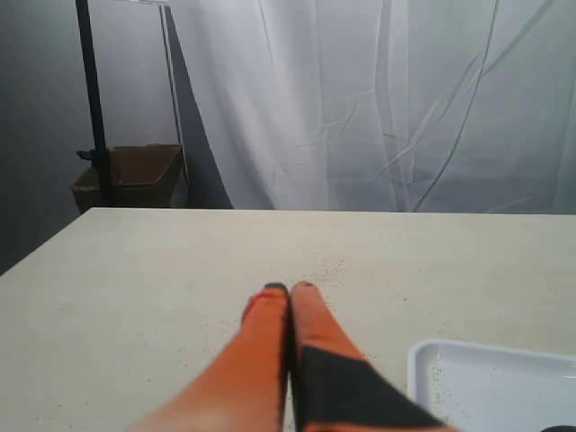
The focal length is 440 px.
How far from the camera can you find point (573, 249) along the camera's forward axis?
578mm

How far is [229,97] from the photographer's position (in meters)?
0.815

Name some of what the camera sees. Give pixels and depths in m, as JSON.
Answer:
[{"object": "black stand", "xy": [93, 100], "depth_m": 0.819}, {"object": "tray", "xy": [486, 382], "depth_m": 0.376}, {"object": "cardboard box", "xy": [136, 172], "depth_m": 0.965}]

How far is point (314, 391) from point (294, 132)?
2.514 ft

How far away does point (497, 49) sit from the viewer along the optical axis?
705 mm

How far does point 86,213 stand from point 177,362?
431 mm

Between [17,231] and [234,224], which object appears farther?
[17,231]

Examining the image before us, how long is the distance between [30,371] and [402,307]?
0.368 m

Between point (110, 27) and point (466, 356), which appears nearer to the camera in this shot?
point (466, 356)

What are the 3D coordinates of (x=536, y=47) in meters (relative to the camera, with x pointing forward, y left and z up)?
(0.692, -0.387, 0.230)

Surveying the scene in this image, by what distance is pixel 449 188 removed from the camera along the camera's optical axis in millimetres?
828

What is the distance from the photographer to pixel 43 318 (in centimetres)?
48.6

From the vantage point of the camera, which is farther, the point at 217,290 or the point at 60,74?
the point at 60,74

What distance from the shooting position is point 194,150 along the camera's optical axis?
3.331ft

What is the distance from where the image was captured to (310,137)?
2.694ft

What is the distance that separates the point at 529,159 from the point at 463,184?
0.114 m

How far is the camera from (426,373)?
0.385 metres

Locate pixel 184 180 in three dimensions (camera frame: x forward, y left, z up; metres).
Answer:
(1.040, 0.240, 0.037)
